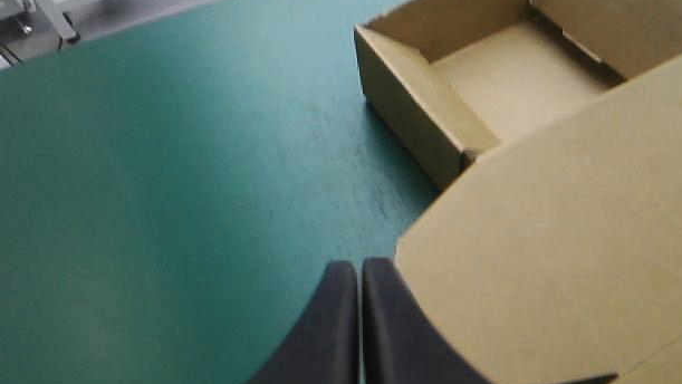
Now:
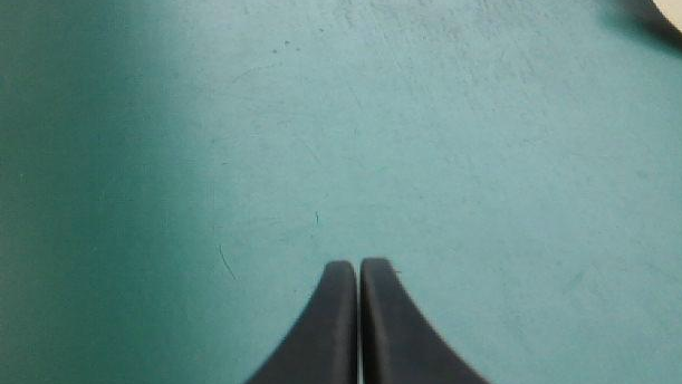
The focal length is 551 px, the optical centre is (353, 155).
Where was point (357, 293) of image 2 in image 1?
on the gripper
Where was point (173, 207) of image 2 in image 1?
out of view
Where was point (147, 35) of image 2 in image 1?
[240, 271]
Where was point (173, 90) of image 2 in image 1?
[270, 323]
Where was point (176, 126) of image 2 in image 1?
hidden
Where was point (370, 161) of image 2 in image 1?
hidden
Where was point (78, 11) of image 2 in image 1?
[186, 260]
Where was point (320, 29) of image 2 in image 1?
[367, 230]
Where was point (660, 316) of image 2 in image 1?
out of view
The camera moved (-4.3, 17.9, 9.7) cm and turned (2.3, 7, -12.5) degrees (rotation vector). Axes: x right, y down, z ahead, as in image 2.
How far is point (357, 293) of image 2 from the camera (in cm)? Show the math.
Same point in image 1: it moves with the camera, so can't triangulate
Depth by eye ≈ 10.2 cm
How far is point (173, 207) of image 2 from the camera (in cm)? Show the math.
Same point in image 1: out of view, so can't triangulate
Depth by eye ≈ 30.3 cm
